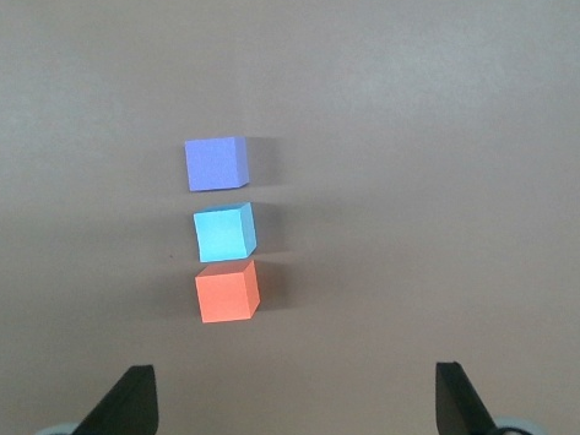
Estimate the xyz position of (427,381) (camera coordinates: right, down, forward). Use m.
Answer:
(0.189, 0.225, 0.645)

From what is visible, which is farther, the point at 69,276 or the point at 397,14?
the point at 69,276

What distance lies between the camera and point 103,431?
12.1 cm

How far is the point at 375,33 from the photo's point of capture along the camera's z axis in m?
0.56

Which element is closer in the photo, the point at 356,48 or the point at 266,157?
the point at 356,48

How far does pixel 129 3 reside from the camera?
599mm

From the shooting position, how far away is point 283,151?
0.61 meters

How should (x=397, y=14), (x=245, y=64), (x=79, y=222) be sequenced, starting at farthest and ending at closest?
(x=79, y=222) > (x=245, y=64) > (x=397, y=14)

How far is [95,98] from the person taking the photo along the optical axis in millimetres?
630

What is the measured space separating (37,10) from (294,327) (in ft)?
1.74

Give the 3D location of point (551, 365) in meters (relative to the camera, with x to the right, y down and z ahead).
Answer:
(0.351, 0.200, 0.616)

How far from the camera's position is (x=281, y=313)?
0.65m

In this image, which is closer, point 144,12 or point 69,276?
point 144,12

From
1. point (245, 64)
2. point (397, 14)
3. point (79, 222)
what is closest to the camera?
point (397, 14)

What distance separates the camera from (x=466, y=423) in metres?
0.11

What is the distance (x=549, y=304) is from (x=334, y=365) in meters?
0.30

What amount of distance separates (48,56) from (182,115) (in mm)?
189

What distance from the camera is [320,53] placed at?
57.9 cm

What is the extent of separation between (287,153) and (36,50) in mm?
351

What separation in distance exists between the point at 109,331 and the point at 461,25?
622 millimetres

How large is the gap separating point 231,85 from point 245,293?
0.859 feet

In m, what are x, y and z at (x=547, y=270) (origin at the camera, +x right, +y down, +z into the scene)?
(0.334, 0.069, 0.592)

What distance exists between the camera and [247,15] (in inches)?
22.92
